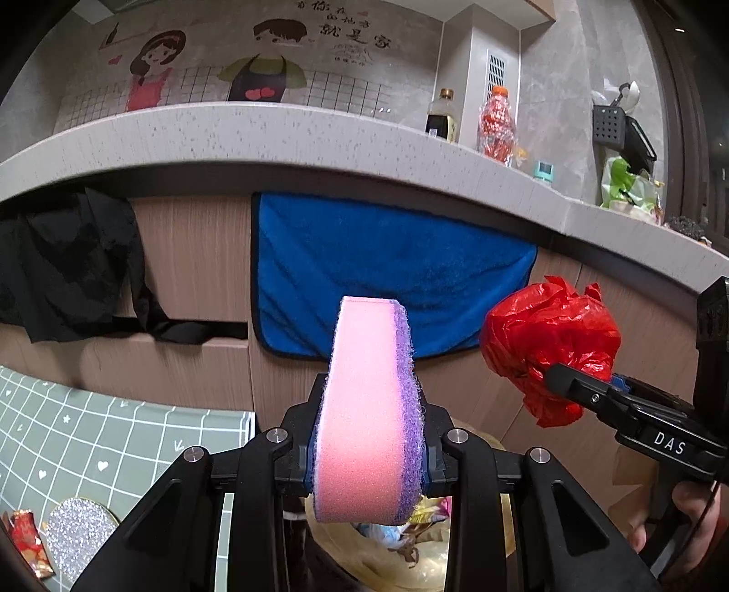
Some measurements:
Query: Does point (233, 326) appear closer to the camera than point (510, 146) in this picture? (yes/no)
Result: Yes
Query: Estimate the distance that separates point (173, 330) and point (477, 264). I need it in cm. A rough figure will do.
Result: 35 centimeters
Query: Could you tell me how far apart point (531, 272) and point (561, 446) really are (cm)? A rough figure will do.
Result: 27 centimeters
